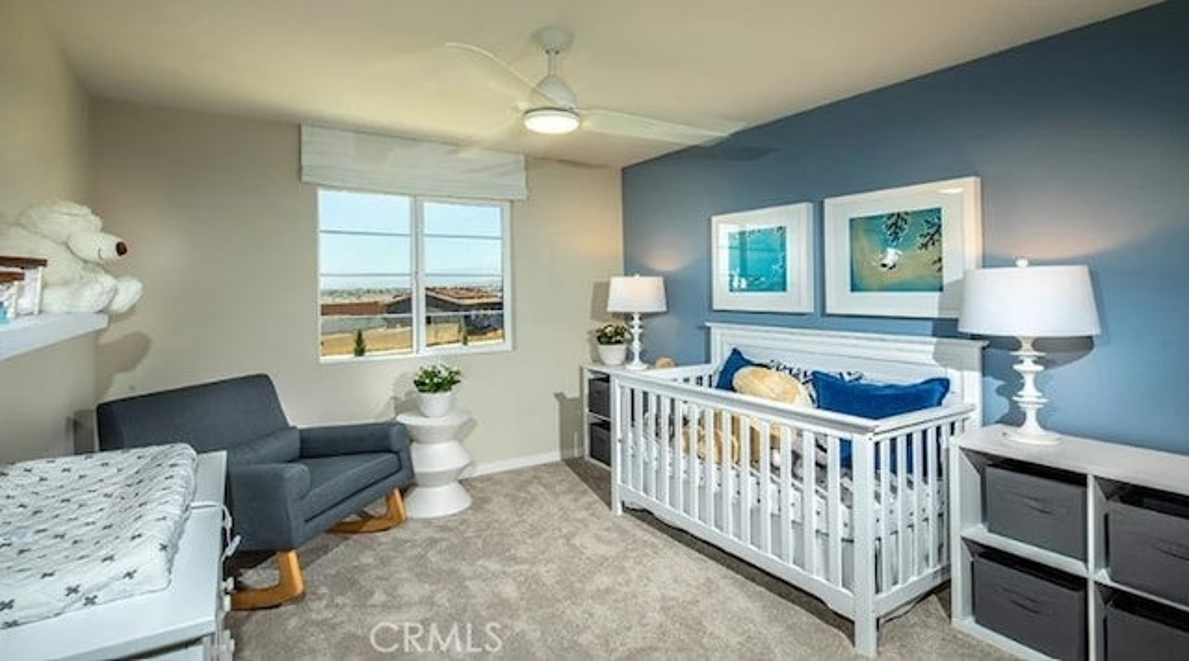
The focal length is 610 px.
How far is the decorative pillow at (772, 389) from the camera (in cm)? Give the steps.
Opposite edges: (732, 379), (810, 397)
Real size ~ 39.1 cm
Apparent size = sqrt((810 - 732)**2 + (397 - 379)**2) = 80 px
Distance = focal length * real size / apparent size = 610 * 39.1 / 80 = 298.1 cm
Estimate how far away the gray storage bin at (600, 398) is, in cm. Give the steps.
Opposite edges: (601, 378), (601, 416)
Real size ~ 27.5 cm
Apparent size = 416 - 378 = 38 px
Distance = focal length * real size / apparent size = 610 * 27.5 / 38 = 441.4 cm
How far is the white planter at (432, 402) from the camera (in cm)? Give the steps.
Opposite edges: (417, 403), (452, 403)
Real size ~ 20.9 cm
Apparent size = 452 - 417 = 35 px
Distance = focal length * real size / apparent size = 610 * 20.9 / 35 = 364.3 cm
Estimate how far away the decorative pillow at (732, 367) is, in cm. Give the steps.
Opposite edges: (743, 354), (716, 388)
Real size ~ 26.0 cm
Apparent size = sqrt((743 - 716)**2 + (388 - 354)**2) = 43 px
Distance = focal length * real size / apparent size = 610 * 26.0 / 43 = 368.8 cm
